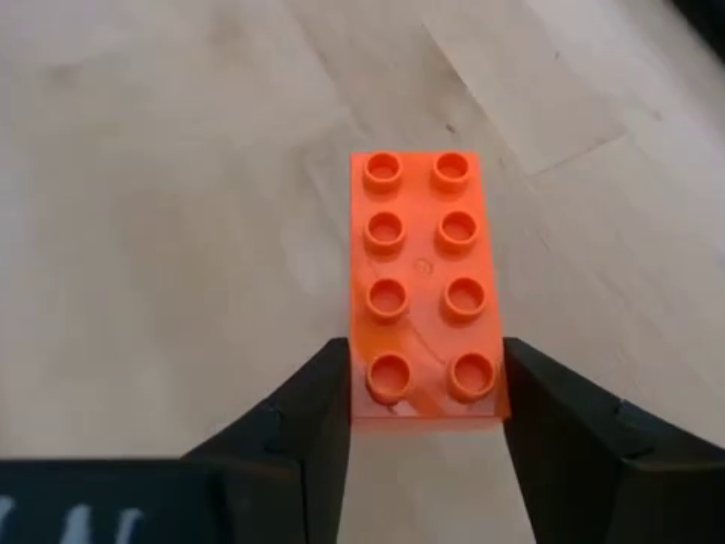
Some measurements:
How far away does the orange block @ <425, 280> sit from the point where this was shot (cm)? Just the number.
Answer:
11.0
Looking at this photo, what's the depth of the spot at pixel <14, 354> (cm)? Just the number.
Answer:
14.2
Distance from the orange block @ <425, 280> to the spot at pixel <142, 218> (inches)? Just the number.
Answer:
3.9
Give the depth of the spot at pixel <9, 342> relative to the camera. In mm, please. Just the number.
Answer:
143
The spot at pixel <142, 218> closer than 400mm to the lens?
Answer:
Yep
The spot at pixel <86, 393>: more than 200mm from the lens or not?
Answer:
Nope
